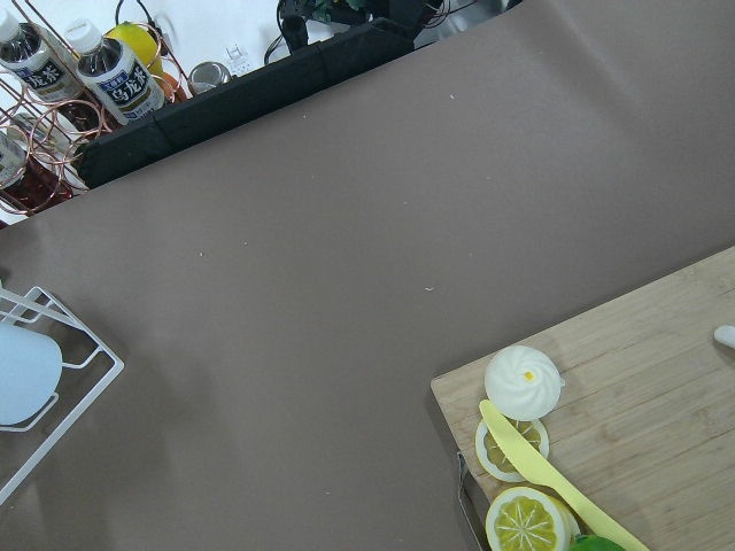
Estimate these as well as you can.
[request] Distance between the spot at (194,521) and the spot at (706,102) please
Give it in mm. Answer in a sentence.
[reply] The straight-line distance between the spot at (194,521) and the spot at (706,102) is 628 millimeters.
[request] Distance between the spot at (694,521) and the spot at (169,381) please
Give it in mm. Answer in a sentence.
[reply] The straight-line distance between the spot at (694,521) and the spot at (169,381) is 452 millimeters.
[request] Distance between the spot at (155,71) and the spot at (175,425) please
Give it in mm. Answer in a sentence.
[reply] The straight-line distance between the spot at (155,71) and the spot at (175,425) is 468 millimeters.
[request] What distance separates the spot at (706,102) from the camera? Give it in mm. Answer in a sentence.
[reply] The distance from the camera to the spot at (706,102) is 536 millimeters.
